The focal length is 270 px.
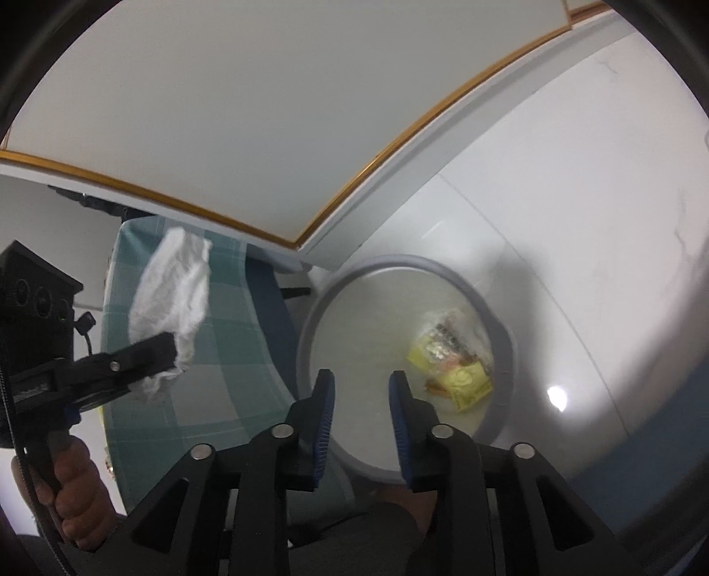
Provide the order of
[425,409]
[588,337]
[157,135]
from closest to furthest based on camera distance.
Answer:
[425,409], [157,135], [588,337]

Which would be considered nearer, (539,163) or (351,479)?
(351,479)

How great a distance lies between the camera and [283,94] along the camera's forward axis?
0.249 metres

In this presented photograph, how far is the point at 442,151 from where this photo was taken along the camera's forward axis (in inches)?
17.20

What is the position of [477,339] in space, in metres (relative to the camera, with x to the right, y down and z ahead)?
(0.169, 0.045, 0.372)

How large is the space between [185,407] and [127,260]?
217 millimetres

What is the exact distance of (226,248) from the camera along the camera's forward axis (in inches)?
17.05

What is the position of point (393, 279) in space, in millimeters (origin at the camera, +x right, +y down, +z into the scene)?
(33, -28, 273)

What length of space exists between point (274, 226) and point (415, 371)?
1.091ft

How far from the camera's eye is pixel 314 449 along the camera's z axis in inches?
2.90

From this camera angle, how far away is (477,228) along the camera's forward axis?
0.429 metres

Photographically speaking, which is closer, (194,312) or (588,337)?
(194,312)

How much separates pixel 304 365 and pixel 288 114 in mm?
312

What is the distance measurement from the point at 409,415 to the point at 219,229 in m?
0.399

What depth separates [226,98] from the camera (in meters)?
0.220

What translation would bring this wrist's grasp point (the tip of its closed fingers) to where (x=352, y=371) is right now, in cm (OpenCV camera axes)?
(-1.1, 4.1, 19.9)

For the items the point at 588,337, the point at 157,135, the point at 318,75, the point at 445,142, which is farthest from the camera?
the point at 445,142

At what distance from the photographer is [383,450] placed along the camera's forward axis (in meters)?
0.252

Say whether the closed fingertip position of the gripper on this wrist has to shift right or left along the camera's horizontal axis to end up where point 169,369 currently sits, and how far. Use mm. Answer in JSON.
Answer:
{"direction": "left", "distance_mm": 101}

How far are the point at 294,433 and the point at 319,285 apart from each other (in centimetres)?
55.9

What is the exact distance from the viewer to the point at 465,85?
31.8cm

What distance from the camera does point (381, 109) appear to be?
324 mm

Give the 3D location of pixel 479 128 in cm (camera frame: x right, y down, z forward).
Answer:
(23.3, -35.1, 41.4)

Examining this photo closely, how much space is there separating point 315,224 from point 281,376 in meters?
0.267

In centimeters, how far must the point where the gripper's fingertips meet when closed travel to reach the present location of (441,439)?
6.1

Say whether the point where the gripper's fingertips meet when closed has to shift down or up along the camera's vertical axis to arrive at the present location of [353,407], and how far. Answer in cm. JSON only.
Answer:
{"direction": "down", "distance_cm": 8.0}

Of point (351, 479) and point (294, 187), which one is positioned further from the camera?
point (294, 187)
